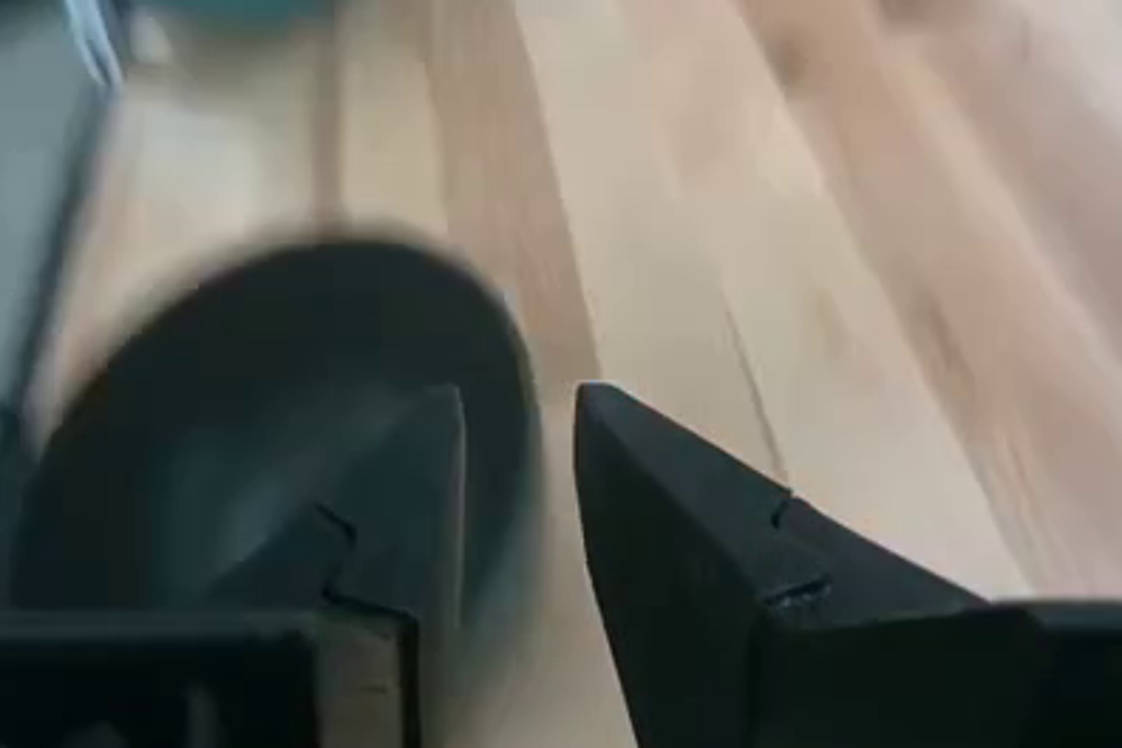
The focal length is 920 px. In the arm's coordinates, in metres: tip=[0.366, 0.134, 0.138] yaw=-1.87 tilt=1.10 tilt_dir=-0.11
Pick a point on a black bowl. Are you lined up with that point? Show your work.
Black bowl: pixel (270, 457)
Spot straight below the gripper: (695, 736)
Gap right in the picture ~ -0.114 m
Gap up in the picture ~ 0.084 m
Picture right, in the arm's axes = (cos(yaw), sin(yaw)) = (cos(-1.87), sin(-1.87)) = (-0.295, -0.956)
Picture up, in the arm's axes = (-sin(yaw), cos(yaw)) = (0.956, -0.295)
Move = gap right * picture right + gap up * picture up = -0.114 * (-0.295, -0.956) + 0.084 * (0.956, -0.295) = (0.114, 0.084) m
New position = tip + move = (0.366, 0.134) + (0.114, 0.084) = (0.480, 0.218) m
Length of the move = sqrt(0.114**2 + 0.084**2) = 0.142 m
Lined up (within 0.02 m)? 0.142 >= 0.02, so no
